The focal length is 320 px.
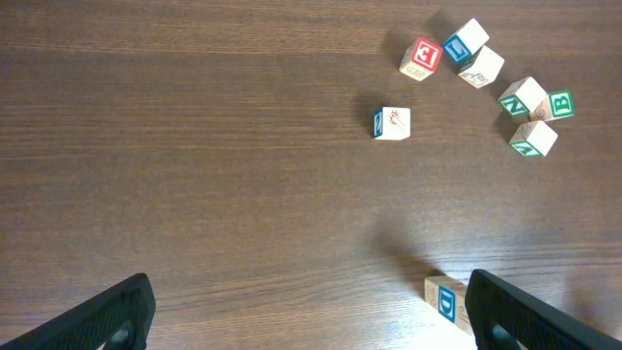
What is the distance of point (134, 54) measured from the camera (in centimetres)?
33.1

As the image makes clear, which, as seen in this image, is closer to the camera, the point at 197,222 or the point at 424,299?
the point at 197,222

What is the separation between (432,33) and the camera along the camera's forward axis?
383 mm

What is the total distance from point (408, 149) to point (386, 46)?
0.406 ft

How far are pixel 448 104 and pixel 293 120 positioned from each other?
7.43 inches

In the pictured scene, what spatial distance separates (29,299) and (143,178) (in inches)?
6.08

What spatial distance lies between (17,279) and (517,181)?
0.552 m

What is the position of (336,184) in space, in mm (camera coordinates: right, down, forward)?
(28, 10, 356)

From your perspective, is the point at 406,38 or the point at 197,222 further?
the point at 406,38

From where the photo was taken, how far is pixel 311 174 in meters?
0.352

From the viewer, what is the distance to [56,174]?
314mm

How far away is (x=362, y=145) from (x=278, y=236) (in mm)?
137

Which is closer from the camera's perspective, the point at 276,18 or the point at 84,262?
the point at 84,262

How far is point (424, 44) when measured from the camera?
34.6 cm

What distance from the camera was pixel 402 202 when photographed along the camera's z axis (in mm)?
367

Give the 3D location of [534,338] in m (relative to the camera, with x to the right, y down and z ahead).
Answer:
(0.048, 0.035, 0.068)

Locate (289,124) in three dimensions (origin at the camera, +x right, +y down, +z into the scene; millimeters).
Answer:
(-24, -55, 351)

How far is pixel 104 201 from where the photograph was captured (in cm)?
31.9

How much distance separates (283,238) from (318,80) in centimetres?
18.0

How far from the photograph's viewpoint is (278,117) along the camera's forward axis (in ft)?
1.148

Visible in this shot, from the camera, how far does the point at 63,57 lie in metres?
0.320
